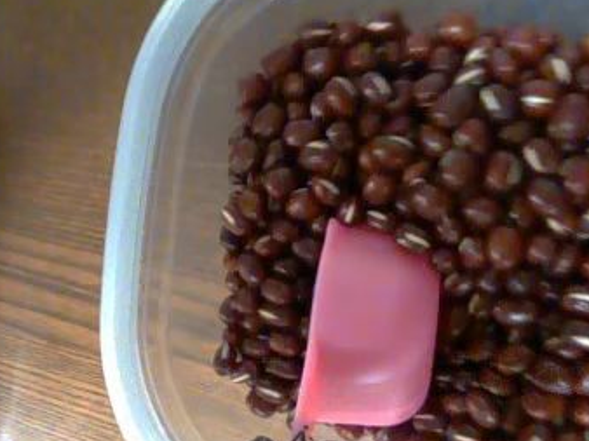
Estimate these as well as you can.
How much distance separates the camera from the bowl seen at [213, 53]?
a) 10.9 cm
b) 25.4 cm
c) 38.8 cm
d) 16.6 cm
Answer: a
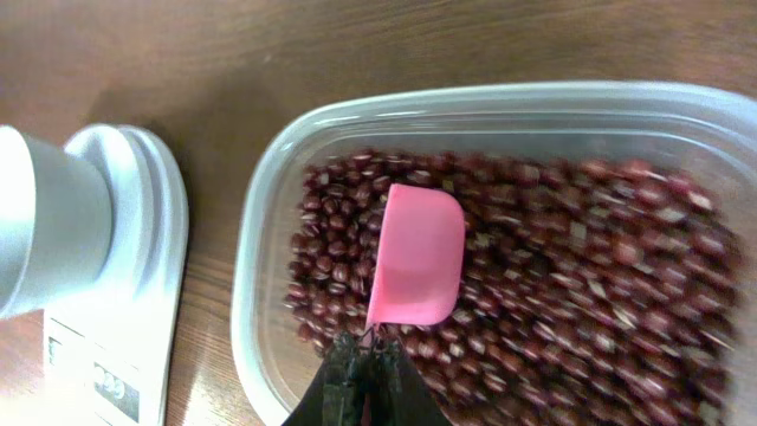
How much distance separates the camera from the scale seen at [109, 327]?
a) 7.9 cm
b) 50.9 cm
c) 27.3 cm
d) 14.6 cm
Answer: c
